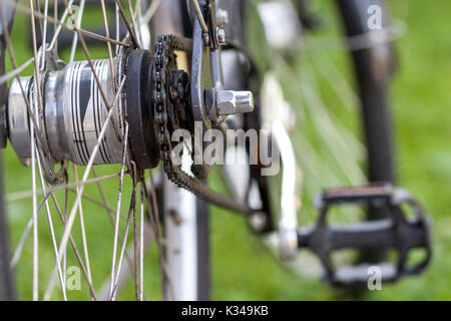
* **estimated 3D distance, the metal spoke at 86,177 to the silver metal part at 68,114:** 0.034 metres
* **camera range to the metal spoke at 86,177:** 0.517 metres
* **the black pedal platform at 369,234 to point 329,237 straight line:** 0.038 metres
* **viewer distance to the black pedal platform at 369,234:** 0.793 metres
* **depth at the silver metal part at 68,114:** 0.509 metres
